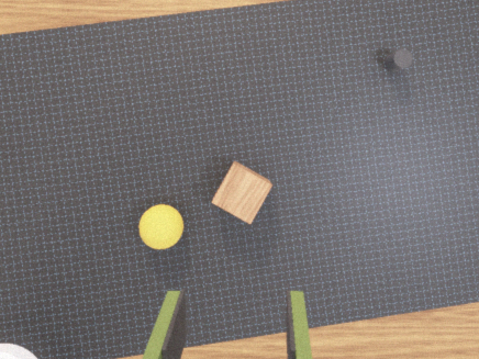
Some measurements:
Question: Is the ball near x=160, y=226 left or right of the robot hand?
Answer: left

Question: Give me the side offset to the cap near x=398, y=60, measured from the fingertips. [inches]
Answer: right: 5.6

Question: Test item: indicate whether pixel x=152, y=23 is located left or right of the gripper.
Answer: left

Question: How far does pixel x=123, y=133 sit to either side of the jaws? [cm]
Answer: left: 13.9

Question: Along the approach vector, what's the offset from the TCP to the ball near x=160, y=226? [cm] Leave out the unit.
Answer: 26.4

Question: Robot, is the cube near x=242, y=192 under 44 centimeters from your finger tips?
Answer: Yes.

